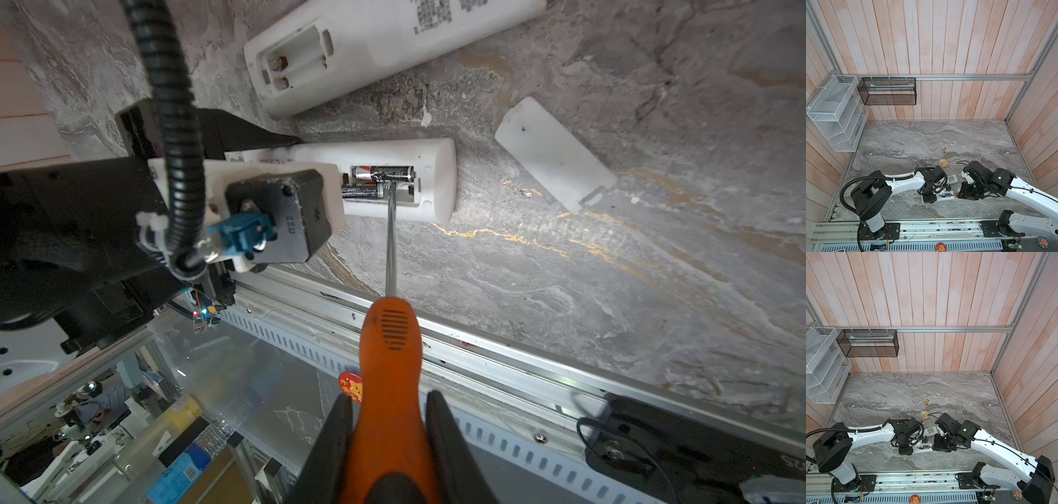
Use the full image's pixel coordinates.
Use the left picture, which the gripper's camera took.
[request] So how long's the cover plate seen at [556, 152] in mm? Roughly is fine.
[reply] Maybe 62 mm.
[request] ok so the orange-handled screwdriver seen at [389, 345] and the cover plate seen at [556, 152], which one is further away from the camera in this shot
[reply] The cover plate sits farther back.
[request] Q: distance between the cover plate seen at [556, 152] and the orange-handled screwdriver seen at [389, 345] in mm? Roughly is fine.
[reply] It's about 127 mm.
